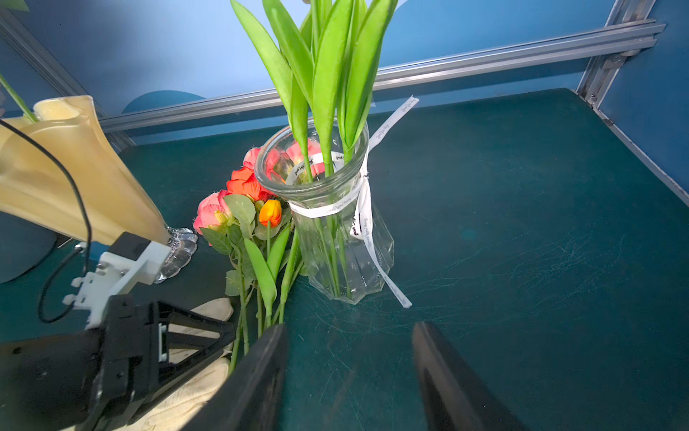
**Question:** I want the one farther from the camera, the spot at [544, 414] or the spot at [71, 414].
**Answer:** Probably the spot at [544, 414].

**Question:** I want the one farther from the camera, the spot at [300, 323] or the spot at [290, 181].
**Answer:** Probably the spot at [300, 323].

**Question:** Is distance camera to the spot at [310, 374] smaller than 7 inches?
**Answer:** No.

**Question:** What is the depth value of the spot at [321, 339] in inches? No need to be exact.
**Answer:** The spot at [321, 339] sits about 11 inches away.

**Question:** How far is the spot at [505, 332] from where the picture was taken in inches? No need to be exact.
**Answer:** I'd say 10 inches.

